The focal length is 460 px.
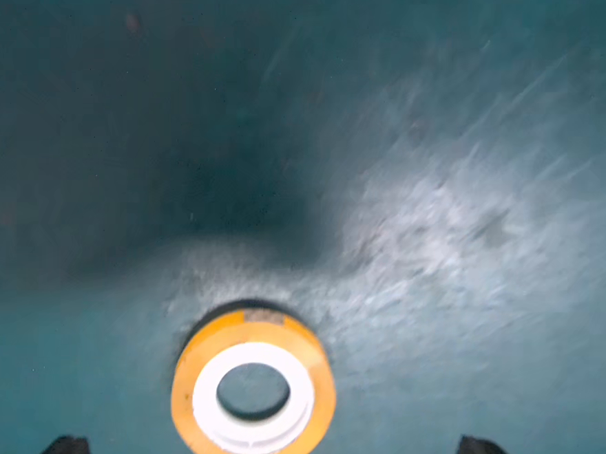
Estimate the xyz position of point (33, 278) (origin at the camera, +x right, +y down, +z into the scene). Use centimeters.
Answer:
(-8.5, 1.5, 14.1)

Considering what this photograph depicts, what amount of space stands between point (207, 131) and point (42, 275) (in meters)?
0.068

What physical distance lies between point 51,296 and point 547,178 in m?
0.160

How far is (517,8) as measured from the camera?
13.4 centimetres

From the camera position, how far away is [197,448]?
15.5cm

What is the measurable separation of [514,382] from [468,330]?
0.027m

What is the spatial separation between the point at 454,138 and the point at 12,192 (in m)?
0.134

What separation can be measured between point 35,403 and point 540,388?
0.175 meters

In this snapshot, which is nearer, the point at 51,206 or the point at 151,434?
the point at 51,206

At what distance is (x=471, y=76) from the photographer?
5.42 inches

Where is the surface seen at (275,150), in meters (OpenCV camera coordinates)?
(-0.009, -0.022, 0.138)

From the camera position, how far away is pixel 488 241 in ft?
0.502

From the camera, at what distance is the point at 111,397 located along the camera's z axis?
155 mm

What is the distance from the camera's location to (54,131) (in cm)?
12.9

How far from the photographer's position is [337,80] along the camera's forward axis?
0.134m

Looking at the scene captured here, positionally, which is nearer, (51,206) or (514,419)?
(51,206)

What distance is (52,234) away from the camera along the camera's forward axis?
138 millimetres

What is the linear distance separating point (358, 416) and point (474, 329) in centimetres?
4.9

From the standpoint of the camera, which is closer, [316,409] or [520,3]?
[520,3]

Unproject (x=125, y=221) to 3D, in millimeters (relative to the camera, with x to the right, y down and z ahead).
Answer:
(-55, -2, 139)

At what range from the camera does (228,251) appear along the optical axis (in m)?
0.145
